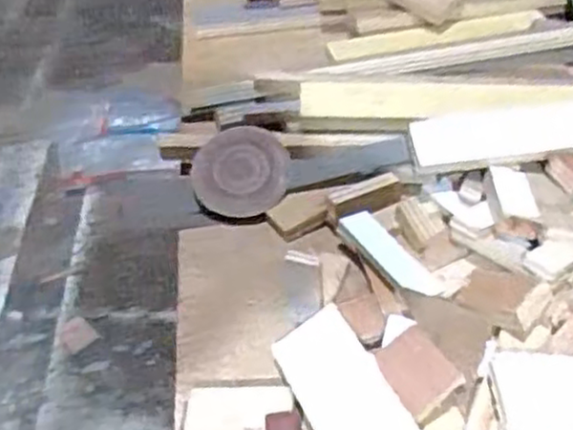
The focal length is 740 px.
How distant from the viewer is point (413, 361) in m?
0.491

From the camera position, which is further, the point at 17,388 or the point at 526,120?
the point at 17,388

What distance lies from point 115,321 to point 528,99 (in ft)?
3.730

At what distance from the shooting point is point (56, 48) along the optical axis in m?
2.135

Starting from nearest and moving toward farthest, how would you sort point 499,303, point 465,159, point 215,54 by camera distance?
point 499,303
point 465,159
point 215,54

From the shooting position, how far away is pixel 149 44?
7.097 ft

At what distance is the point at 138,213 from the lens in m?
1.734

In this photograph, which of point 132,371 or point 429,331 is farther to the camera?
point 132,371

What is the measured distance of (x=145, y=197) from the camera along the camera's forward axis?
1746 millimetres

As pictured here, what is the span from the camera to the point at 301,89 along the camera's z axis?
0.668 metres

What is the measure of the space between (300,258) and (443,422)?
0.482 feet

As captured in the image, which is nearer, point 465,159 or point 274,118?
point 465,159

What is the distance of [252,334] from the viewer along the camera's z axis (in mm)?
562

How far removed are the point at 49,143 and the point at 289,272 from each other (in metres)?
1.461

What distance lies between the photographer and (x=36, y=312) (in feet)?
5.177

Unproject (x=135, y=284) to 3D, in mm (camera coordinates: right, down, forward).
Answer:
(-322, 148, 1608)

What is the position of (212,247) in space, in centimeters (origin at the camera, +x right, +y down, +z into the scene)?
(-6.2, 2.7, 62.9)

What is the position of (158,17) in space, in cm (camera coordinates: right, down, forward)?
(-37.3, -57.7, 218.0)

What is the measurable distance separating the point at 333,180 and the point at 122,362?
0.979 m

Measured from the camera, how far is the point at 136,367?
4.851ft

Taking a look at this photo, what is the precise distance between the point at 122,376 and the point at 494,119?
1.055 m

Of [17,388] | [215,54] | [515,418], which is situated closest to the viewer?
[515,418]

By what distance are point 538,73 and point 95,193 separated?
1.267m
